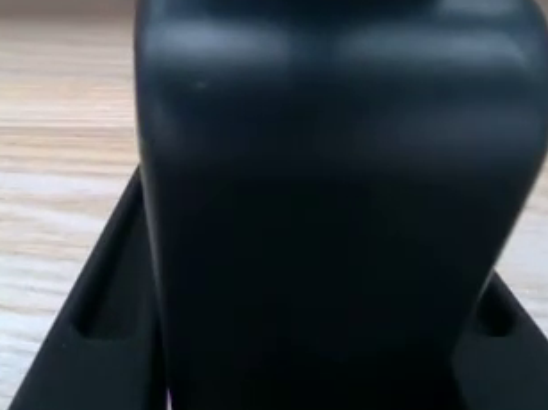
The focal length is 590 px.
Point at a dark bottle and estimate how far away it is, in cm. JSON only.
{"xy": [347, 50], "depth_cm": 4.9}
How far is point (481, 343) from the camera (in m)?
0.081
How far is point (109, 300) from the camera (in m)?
0.087
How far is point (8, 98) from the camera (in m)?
0.267
